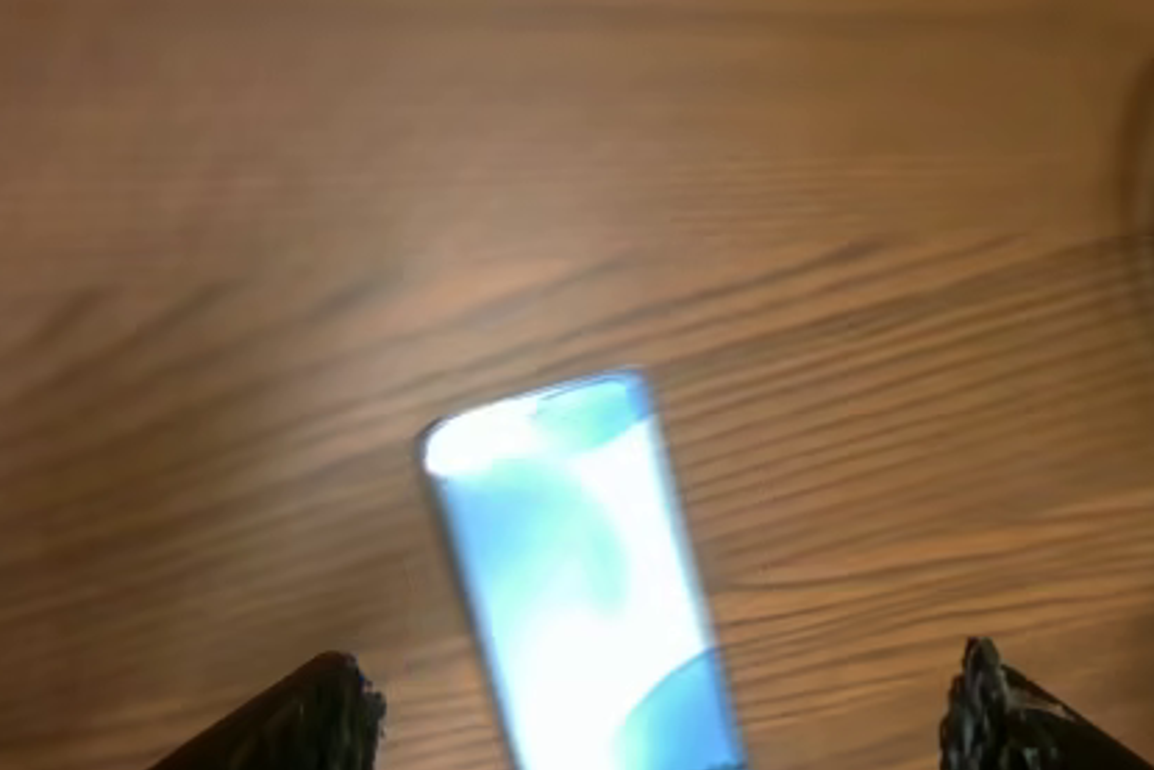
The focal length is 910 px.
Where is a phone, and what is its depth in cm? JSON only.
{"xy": [543, 462], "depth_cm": 29.6}
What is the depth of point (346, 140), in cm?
28.8
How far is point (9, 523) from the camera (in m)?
0.249
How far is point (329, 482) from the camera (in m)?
0.280
